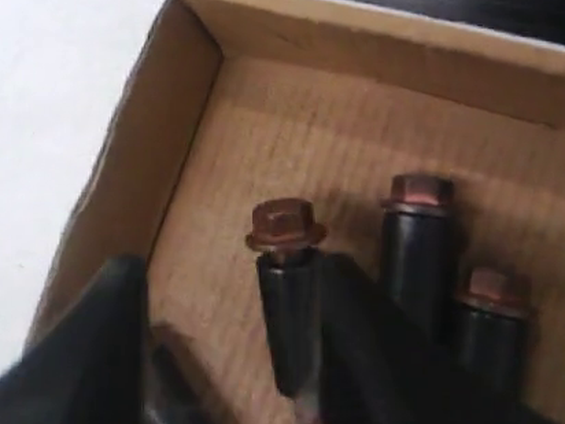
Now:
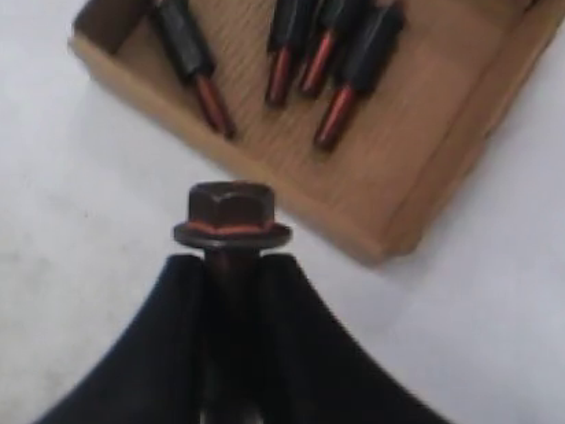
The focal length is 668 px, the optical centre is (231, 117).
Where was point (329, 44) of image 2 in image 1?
hidden
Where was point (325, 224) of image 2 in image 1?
out of view
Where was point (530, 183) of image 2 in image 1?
out of view
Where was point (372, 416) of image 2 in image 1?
on the gripper
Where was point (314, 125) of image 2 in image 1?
out of view
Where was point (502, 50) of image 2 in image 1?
out of view
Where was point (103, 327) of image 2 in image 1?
out of view
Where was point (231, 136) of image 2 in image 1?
out of view
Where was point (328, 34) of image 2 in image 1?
hidden
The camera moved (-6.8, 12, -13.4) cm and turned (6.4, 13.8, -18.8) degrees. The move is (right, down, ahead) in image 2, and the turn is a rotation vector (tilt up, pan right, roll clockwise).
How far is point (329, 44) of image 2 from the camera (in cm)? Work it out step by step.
Match in image 1: hidden, so can't triangulate
Depth by eye ≈ 29.6 cm
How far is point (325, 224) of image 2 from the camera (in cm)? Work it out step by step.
Match in image 1: out of view, so can't triangulate
Depth by eye ≈ 25.1 cm
